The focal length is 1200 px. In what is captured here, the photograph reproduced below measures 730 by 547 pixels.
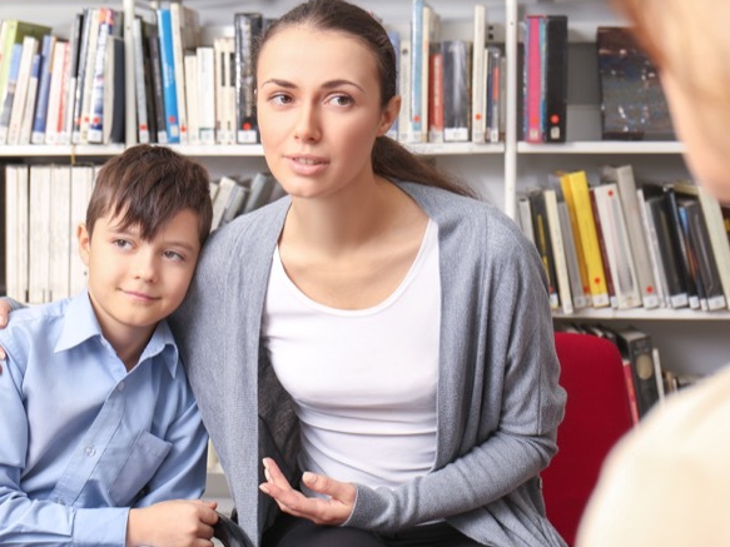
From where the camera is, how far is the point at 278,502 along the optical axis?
5.08 feet

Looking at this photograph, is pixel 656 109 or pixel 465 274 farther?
pixel 656 109

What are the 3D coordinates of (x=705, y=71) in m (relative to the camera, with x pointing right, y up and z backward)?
(0.13, 0.08, -0.45)

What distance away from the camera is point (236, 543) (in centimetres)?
153

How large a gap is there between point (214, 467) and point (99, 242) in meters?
1.77

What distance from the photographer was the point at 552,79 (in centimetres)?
302

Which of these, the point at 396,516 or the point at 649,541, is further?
the point at 396,516

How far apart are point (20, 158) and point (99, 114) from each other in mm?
472

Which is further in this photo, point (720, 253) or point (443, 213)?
point (720, 253)

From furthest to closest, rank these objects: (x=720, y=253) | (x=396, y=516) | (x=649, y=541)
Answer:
(x=720, y=253)
(x=396, y=516)
(x=649, y=541)

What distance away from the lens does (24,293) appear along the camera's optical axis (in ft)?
10.6

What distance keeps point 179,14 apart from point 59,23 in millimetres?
578

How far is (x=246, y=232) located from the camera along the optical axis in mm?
1729

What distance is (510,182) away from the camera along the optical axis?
305 cm

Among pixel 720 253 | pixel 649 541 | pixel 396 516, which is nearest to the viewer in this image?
pixel 649 541

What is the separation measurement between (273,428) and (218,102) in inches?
63.0

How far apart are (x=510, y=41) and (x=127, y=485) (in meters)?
1.76

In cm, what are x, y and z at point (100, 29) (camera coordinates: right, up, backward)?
(-68, 63, -309)

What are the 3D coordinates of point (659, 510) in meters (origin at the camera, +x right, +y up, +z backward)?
(0.10, -0.08, -0.41)

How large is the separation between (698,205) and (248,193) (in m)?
1.17

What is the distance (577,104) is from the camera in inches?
135

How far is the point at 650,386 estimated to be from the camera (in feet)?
10.5

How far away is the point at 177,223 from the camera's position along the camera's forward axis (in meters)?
1.67
